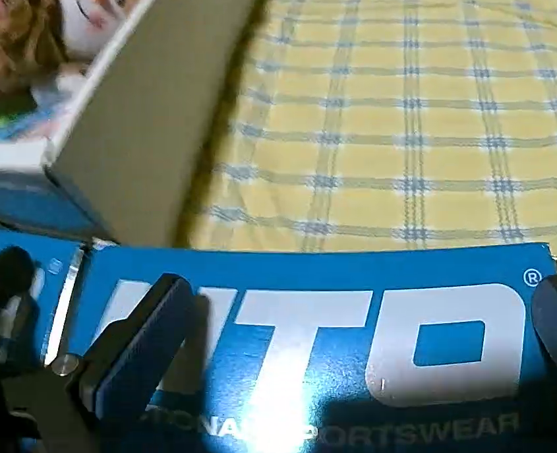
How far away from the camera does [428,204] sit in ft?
0.640

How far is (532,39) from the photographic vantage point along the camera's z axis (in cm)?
23.2

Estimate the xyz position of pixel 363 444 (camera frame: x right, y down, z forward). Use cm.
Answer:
(1.9, 5.9, 9.7)

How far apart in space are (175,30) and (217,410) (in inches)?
6.65

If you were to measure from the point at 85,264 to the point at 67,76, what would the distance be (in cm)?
11.8

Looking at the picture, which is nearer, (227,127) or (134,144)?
(134,144)

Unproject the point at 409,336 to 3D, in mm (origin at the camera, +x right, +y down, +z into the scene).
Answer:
(36, 33, 111)

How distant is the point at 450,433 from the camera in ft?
0.301

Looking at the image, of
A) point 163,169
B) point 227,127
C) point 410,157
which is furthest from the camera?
point 227,127

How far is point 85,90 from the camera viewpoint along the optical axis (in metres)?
0.136

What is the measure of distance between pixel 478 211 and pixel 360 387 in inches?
4.82

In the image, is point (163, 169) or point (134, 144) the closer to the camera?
point (134, 144)

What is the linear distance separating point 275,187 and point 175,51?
0.090 meters

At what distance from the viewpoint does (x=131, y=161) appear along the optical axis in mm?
163

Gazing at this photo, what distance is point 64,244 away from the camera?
15.9 centimetres

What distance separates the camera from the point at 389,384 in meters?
0.105

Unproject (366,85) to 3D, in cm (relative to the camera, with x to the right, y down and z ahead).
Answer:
(5.5, -9.0, 24.5)

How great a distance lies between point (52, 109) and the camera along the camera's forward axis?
0.653 feet

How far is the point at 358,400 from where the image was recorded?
10.4cm

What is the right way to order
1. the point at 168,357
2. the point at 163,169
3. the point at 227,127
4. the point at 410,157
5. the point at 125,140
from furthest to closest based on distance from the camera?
the point at 227,127
the point at 410,157
the point at 163,169
the point at 125,140
the point at 168,357

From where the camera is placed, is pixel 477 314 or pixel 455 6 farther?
pixel 455 6

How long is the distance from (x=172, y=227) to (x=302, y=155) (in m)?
0.083

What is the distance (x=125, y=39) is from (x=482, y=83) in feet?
0.686
